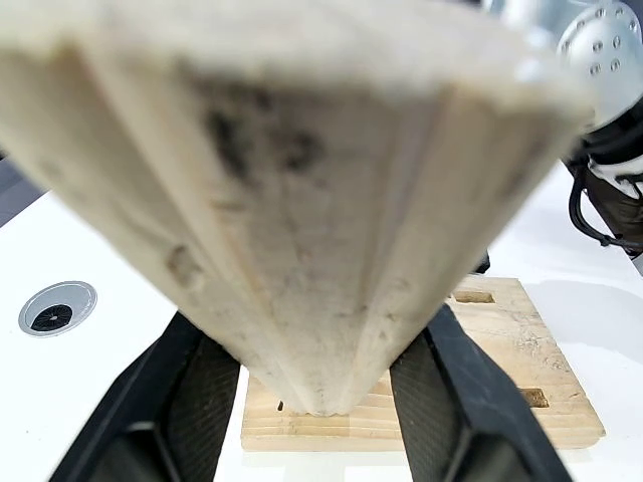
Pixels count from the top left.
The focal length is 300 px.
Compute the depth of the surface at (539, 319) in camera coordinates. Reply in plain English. 25 cm.
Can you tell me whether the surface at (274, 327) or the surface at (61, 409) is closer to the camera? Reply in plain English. It's the surface at (274, 327).
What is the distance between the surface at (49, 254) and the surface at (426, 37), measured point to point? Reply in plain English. Around 36 cm.
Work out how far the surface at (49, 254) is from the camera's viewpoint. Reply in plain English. The depth is 28 cm.
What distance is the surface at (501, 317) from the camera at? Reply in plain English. I'd say 25 cm.
